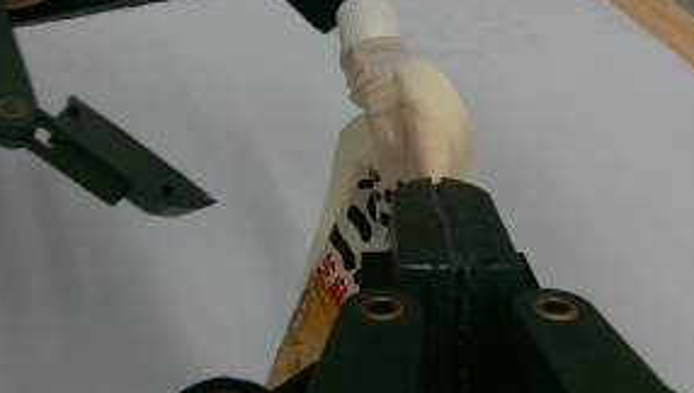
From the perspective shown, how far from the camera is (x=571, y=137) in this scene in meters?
0.312

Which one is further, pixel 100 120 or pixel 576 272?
pixel 576 272

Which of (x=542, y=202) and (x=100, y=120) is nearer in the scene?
(x=100, y=120)

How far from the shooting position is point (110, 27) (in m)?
0.370

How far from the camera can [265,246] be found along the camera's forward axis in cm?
26.6

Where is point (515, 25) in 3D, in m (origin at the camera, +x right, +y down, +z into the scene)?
(0.126, -0.127, 0.380)

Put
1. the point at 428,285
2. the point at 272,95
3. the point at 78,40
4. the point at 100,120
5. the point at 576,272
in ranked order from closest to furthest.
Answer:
the point at 428,285 → the point at 100,120 → the point at 576,272 → the point at 272,95 → the point at 78,40

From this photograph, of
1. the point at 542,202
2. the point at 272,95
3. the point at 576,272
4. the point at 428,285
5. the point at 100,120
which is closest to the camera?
the point at 428,285

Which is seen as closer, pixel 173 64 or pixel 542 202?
pixel 542 202

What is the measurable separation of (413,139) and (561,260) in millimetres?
190

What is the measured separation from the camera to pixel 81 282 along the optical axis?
254 millimetres

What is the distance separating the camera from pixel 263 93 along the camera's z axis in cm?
33.3

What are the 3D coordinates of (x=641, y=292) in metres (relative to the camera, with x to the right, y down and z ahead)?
(0.146, 0.048, 0.250)

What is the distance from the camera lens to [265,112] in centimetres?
32.4

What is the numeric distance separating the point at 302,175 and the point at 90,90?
0.147 meters

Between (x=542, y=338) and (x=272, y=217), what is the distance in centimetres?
22.3

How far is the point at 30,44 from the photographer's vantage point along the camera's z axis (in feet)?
1.173

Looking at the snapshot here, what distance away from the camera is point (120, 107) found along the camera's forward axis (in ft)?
1.061

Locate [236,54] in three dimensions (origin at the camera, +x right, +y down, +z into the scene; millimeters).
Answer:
(-72, -94, 355)

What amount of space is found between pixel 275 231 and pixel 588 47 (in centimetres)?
26.3

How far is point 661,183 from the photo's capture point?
29.1 cm

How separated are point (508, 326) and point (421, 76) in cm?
5.5

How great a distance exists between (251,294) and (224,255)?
2.6 centimetres
